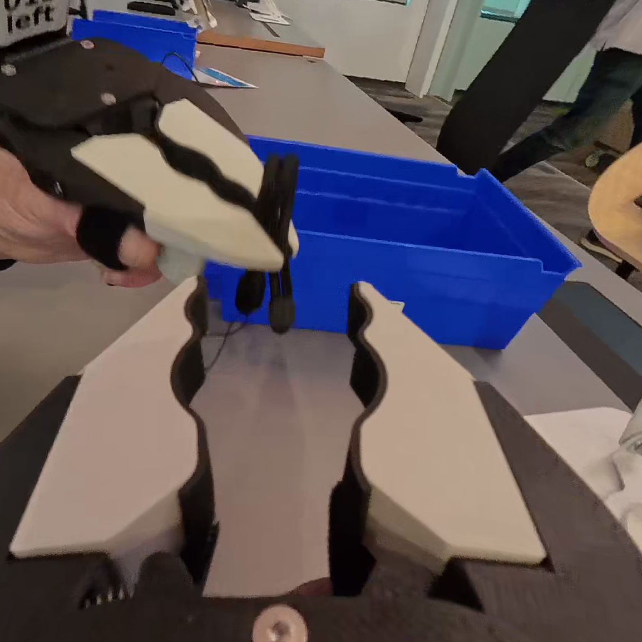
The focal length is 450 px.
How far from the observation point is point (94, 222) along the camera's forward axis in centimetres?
18.0

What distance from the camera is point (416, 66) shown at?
504.3 centimetres

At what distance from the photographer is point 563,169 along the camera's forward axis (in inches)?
145.00

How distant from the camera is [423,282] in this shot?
14.63 inches

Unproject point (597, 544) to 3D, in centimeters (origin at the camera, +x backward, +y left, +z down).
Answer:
(-6.7, -3.8, 3.2)

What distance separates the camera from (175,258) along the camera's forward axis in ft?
0.639

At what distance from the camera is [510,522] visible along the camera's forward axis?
69 mm

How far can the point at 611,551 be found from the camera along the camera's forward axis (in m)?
0.066

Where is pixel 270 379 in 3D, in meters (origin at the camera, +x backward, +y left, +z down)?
(-0.346, 0.043, 0.045)

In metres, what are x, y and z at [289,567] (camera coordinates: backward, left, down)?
(-0.240, 0.019, 0.133)

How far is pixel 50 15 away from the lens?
7.25 inches

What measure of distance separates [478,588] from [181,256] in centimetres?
16.9

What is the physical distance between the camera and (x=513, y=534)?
0.220 feet
